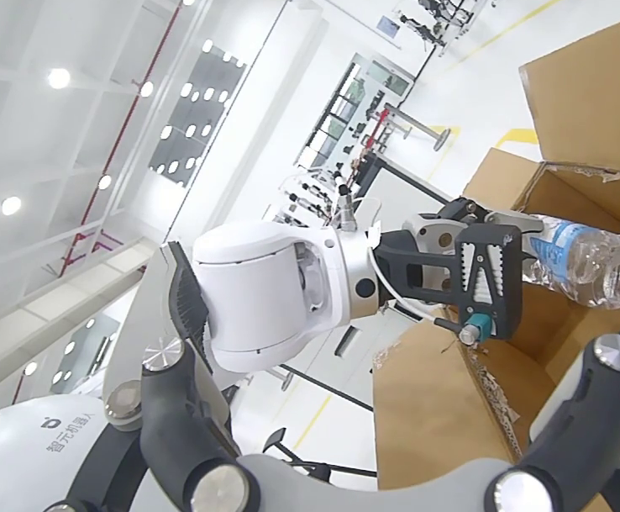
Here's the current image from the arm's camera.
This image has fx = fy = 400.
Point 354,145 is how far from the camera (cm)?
Approx. 507.7 cm
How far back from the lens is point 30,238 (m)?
Approx. 4.940 m
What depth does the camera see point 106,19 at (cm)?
Approx. 408.7 cm
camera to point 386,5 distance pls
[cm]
Approx. 465.0 cm
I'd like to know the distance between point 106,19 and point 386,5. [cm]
Approx. 312.9 cm
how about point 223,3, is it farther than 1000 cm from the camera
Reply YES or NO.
NO
